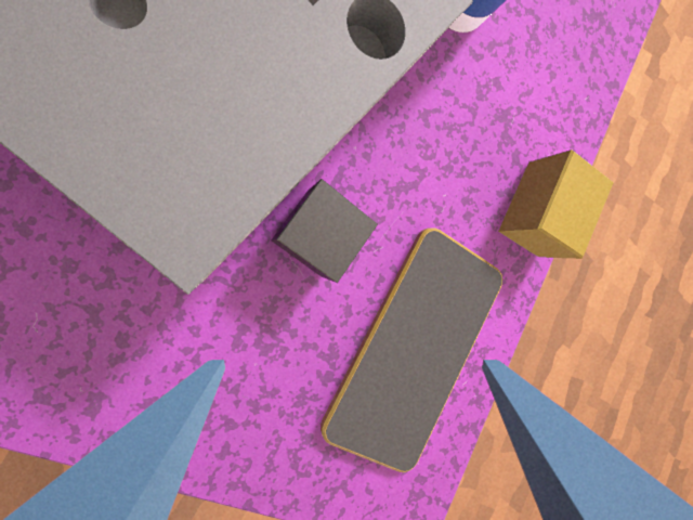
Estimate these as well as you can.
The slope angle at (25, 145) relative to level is 0 degrees.
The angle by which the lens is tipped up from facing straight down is 17 degrees.
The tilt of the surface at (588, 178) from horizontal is 0 degrees.
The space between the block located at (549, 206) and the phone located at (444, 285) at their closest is 1 inch.
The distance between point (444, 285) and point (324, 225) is 4 inches.
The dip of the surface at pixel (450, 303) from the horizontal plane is 0 degrees.
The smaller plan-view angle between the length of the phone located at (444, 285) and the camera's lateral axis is 61 degrees.
